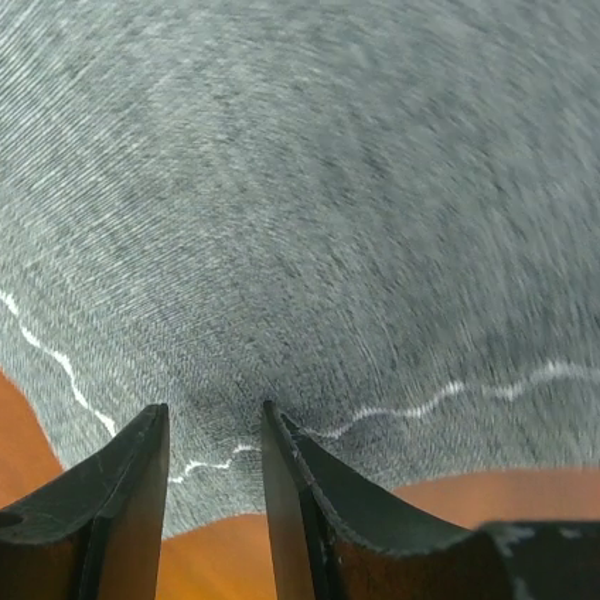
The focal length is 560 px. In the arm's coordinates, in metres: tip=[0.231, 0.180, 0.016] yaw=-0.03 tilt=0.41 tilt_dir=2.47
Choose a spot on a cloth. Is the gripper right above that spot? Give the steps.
Cloth: pixel (371, 215)
Going straight down, the gripper lands at: (222, 395)
Error right in the image: about 0.032 m
Error up in the image: about 0.059 m
Image right, in the arm's axes = (cos(yaw), sin(yaw)) = (cos(-0.03), sin(-0.03)) = (1.000, -0.030)
Image up, in the arm's axes = (-sin(yaw), cos(yaw)) = (0.030, 1.000)
Move = error right * image right + error up * image up = 0.032 * (1.000, -0.030) + 0.059 * (0.030, 1.000) = (0.034, 0.058) m
Target = tip + move = (0.231, 0.180) + (0.034, 0.058) = (0.265, 0.238) m
Length of the move = sqrt(0.034^2 + 0.058^2) = 0.067 m
Lined up (within 0.02 m)? 0.067 >= 0.02, so no
